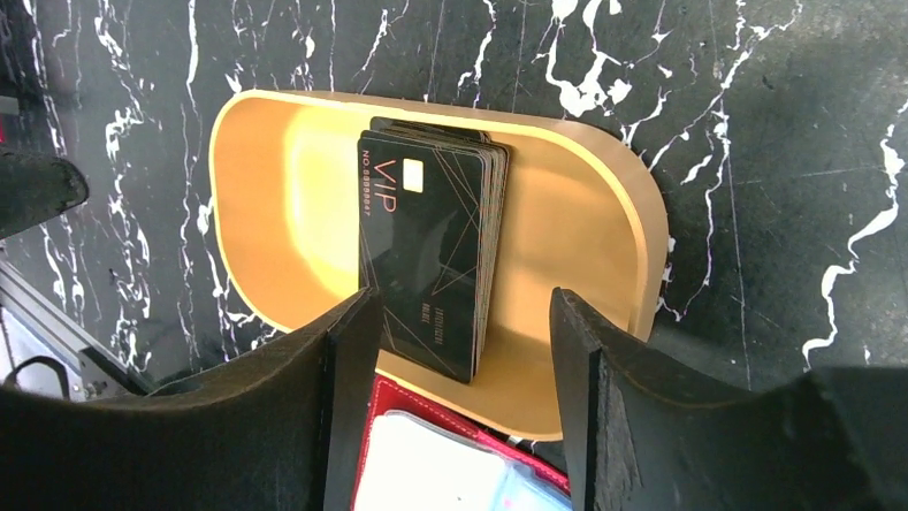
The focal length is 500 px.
Question: Should the end effector go left or right so it's aligned with the tan oval tray located at (584, 222)?
Answer: right

Question: How far in front of the tool tip does the tan oval tray located at (584, 222) sit along the tool axis, ignoring sideways offset?
Answer: 0.035 m

